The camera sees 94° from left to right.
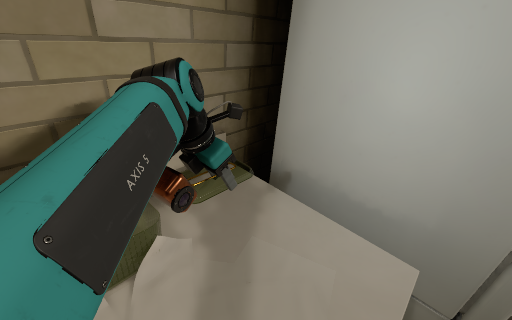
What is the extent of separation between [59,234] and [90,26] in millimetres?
457

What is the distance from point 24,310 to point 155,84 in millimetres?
222

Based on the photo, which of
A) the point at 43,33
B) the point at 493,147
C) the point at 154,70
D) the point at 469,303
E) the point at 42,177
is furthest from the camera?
the point at 469,303

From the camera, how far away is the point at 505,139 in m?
0.416

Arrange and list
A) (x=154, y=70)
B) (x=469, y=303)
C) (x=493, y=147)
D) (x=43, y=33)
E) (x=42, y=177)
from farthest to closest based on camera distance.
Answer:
1. (x=469, y=303)
2. (x=493, y=147)
3. (x=43, y=33)
4. (x=154, y=70)
5. (x=42, y=177)

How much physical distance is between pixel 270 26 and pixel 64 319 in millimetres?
812

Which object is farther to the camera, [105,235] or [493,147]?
[493,147]

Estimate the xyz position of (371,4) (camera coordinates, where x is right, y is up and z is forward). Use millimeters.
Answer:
(233, 314, 487)

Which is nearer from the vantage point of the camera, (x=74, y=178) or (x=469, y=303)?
(x=74, y=178)

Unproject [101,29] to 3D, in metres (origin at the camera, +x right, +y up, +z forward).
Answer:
(-0.283, 0.239, 0.442)

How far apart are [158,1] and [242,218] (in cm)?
49.5

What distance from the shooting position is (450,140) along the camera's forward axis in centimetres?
46.8

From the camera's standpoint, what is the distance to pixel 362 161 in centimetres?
60.1

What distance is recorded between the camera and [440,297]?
0.574m

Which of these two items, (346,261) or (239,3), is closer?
(346,261)

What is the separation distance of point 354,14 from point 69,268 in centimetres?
61.5

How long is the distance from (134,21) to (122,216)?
1.521 ft

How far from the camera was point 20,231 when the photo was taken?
111 mm

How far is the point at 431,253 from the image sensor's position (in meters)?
0.557

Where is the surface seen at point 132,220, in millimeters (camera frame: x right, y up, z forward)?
(-90, -44, 175)

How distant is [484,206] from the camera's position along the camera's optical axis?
464mm

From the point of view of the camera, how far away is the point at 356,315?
38.9cm

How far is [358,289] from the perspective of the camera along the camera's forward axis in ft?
1.409
